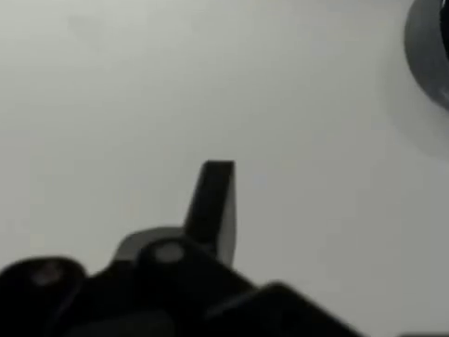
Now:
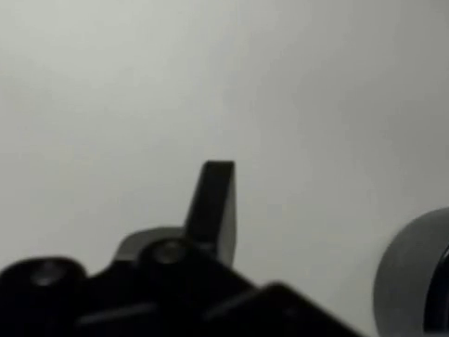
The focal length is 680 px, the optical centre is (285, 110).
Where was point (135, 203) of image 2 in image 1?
[203, 67]
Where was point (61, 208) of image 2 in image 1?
[151, 92]
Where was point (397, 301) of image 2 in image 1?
[424, 52]
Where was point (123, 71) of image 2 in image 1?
out of view
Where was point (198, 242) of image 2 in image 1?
on the gripper
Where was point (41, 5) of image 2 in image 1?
out of view
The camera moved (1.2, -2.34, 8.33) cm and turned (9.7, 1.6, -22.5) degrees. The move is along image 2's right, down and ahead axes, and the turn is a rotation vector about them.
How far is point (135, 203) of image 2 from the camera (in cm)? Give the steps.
Match in image 1: (203, 67)
Lens distortion: small
Corrected for the turn = (203, 67) rotated by (-9.7, -1.6, 22.5) degrees = (185, 148)
Shift in y = 148 − 203 = -55 px
Pixels from centre = 148 − 110 = 38 px
Depth = (focal length × move down − pixels from centre × move ahead) ÷ shift = (680 × (-2.34) − 38 × 8.33) ÷ (-55) = (-1591.2 − 316.54) ÷ (-55) = -1907.74 ÷ (-55) = 34.7 cm
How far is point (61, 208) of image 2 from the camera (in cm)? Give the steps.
Match in image 1: (151, 92)
Lens distortion: small
Corrected for the turn = (151, 92) rotated by (-9.7, -1.6, 22.5) degrees = (126, 151)
Shift in x = 126 − 61 = 65 px
Pixels from centre = 126 − 285 = -159 px
Depth = (focal length × move right − pixels from centre × move ahead) ÷ shift = (680 × 1.2 − (-159) × 8.33) ÷ 65 = (816 − (-1324.47)) ÷ 65 = 2140.47 ÷ 65 = 32.9 cm
